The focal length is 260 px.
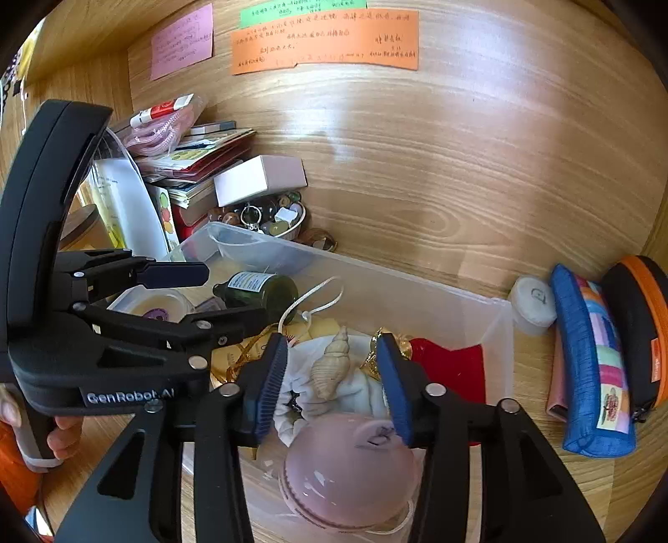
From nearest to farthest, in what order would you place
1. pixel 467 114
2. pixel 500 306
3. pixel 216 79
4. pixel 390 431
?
pixel 390 431 → pixel 500 306 → pixel 467 114 → pixel 216 79

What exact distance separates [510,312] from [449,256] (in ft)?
0.456

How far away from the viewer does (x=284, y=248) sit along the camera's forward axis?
195 mm

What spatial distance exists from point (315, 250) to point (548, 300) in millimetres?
247

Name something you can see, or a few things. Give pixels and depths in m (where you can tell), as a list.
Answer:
- spiral seashell [329, 368]: 0.130 m
- clear plastic bin [439, 292]
- white round cap [534, 304]: 0.202 m
- orange-trimmed black case [638, 321]
- blue pencil case [592, 359]
- pink round case [350, 472]: 0.078 m

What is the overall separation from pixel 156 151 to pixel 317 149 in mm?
179

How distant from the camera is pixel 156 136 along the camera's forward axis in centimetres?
19.8

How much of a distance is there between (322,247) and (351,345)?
0.166 m

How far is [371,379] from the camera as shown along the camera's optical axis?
0.430ft

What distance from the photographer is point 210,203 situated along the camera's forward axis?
257 mm

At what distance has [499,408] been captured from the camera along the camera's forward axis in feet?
0.210

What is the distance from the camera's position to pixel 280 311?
193 mm

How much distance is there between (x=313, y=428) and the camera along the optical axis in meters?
0.099

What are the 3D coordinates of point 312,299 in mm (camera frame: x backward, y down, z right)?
(-205, 17, -14)

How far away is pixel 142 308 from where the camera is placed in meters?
0.154

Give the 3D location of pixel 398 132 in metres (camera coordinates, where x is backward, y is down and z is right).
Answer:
(-0.209, -0.136, 0.064)

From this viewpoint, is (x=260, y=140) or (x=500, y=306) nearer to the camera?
(x=500, y=306)
